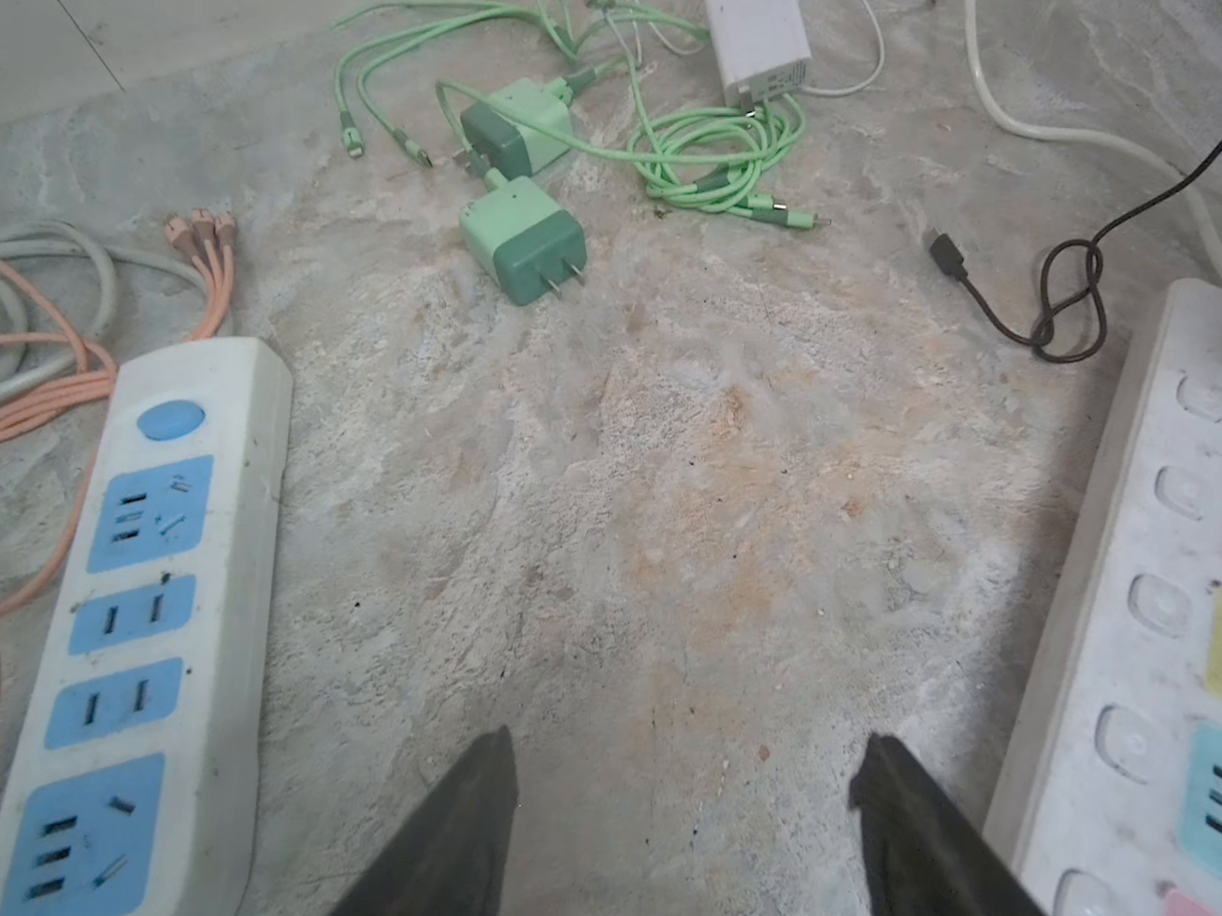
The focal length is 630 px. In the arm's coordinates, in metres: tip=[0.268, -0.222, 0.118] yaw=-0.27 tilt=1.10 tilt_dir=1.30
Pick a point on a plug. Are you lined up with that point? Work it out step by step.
Plug: at (527, 240)
Where the gripper would land if it went straight down: (680, 831)
Error right in the picture ≈ -0.065 m
Error up in the picture ≈ 0.206 m
Picture right, in the arm's axes = (cos(yaw), sin(yaw)) = (cos(-0.27), sin(-0.27)) = (0.964, -0.267)
Picture up, in the arm's axes = (-sin(yaw), cos(yaw)) = (0.267, 0.964)
Move = error right * picture right + error up * picture up = -0.065 * (0.964, -0.267) + 0.206 * (0.267, 0.964) = (-0.008, 0.216) m
New position = tip + move = (0.268, -0.222) + (-0.008, 0.216) = (0.260, -0.006) m
Distance to move = sqrt((-0.008)^2 + 0.216^2) = 0.216 m
Lined up (within 0.02 m)? 0.216 >= 0.02, so no
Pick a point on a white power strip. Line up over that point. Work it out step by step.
White power strip: at (128, 797)
Where the gripper would land if it went straight down: (680, 831)
Error right in the picture ≈ -0.145 m
Error up in the picture ≈ 0.008 m
Picture right, in the arm's axes = (cos(yaw), sin(yaw)) = (cos(-0.27), sin(-0.27)) = (0.964, -0.267)
Picture up, in the arm's axes = (-sin(yaw), cos(yaw)) = (0.267, 0.964)
Move = error right * picture right + error up * picture up = -0.145 * (0.964, -0.267) + 0.008 * (0.267, 0.964) = (-0.138, 0.046) m
New position = tip + move = (0.268, -0.222) + (-0.138, 0.046) = (0.130, -0.176) m
Distance to move = sqrt((-0.138)^2 + 0.046^2) = 0.145 m
Already lined up (within 0.02 m)? 0.145 >= 0.02, so no
